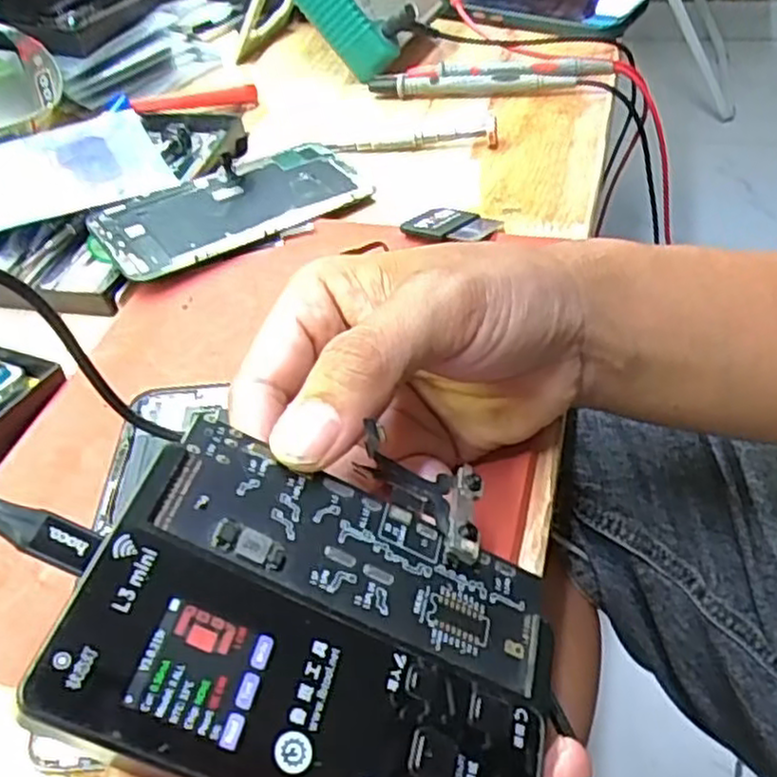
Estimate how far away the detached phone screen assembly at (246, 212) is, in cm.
38.1
